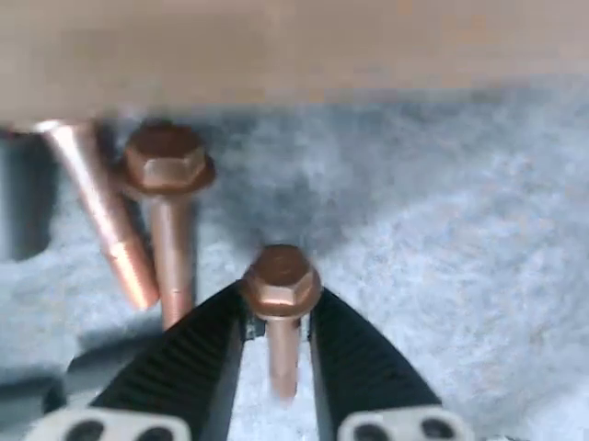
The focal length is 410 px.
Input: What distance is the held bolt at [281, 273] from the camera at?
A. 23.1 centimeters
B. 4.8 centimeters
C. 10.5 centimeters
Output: C
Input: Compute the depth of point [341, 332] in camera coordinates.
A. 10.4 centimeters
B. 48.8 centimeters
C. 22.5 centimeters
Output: A
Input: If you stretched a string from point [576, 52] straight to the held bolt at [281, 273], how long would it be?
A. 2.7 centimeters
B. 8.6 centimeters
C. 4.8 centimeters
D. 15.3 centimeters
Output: B
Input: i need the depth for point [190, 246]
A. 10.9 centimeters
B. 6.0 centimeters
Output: A
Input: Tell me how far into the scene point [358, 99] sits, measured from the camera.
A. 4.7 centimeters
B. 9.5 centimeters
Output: B
